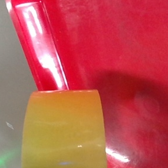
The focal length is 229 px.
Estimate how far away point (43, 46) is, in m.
0.248
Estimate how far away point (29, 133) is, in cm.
14.1
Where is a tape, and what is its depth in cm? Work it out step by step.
Location: (65, 155)
Endpoints: (21, 167), (106, 163)
Apparent size = sqrt((106 - 21)^2 + (167 - 163)^2) = 85 px
True size ≈ 5.0 cm
Depth = focal length * true size / apparent size = 229 * 5.0 / 85 = 13.5 cm
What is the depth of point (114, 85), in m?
0.218
